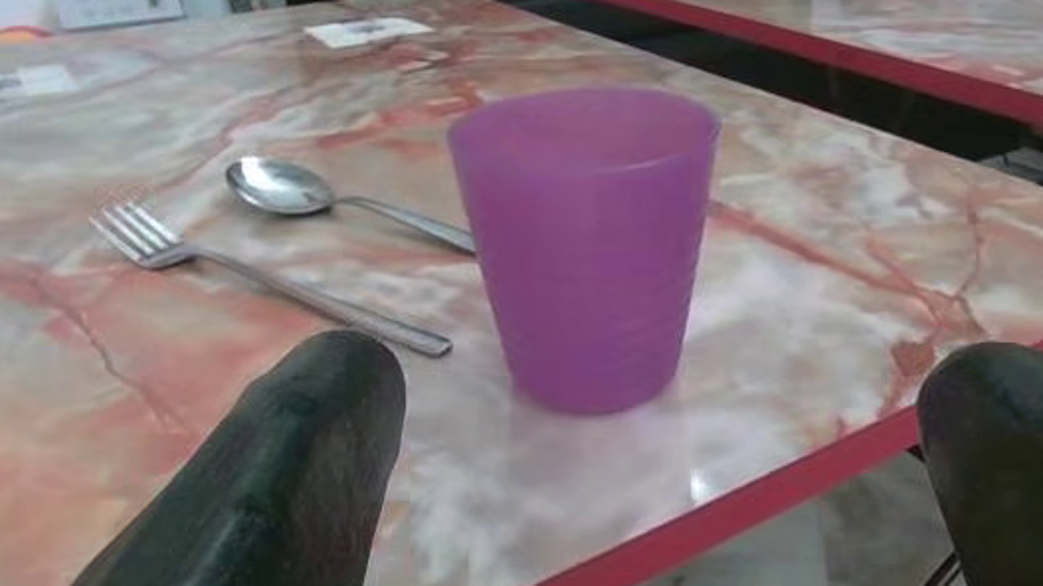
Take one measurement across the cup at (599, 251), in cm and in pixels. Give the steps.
Actual span ≈ 6.1 cm
Opposite edges: (475, 251), (699, 251)
Apparent span = 699 − 475 = 224 px
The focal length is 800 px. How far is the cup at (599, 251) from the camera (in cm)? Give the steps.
Distance = focal length × actual span ÷ apparent span = 800 × 6.1 ÷ 224 = 21.8 cm
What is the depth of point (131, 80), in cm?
61.5
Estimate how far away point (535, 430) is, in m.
0.235
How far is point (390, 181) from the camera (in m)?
0.408
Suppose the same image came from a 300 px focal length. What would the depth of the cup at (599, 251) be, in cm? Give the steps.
Distance = focal length × actual span ÷ apparent span = 300 × 6.1 ÷ 224 = 8.2 cm
